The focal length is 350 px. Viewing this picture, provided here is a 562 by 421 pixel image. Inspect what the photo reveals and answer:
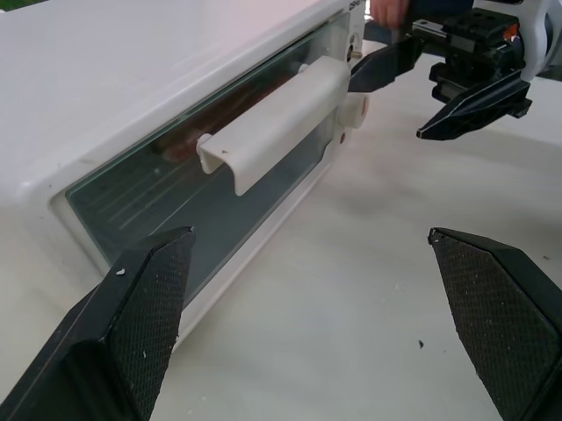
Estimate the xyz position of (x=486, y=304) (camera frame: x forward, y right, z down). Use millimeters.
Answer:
(77, 47, 21)

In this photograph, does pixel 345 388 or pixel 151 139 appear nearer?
pixel 151 139

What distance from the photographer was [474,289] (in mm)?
82

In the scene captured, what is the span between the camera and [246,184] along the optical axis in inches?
7.13

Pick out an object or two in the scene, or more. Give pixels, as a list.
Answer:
- door (211,189)

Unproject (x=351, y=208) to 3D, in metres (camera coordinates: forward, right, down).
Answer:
(0.356, 0.074, -0.004)

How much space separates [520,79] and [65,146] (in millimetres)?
247

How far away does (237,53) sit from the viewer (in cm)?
19.4

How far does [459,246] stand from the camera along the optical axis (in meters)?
0.088

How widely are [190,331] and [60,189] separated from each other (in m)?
0.167

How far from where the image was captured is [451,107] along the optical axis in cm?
20.1

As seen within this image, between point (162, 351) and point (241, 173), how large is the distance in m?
0.108

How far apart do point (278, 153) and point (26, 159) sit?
119 millimetres

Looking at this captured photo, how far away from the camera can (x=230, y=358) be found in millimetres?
253

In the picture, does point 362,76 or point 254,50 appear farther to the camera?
point 362,76

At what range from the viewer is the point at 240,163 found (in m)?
0.171

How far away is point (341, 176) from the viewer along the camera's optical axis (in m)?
0.387

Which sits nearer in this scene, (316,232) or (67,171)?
(67,171)
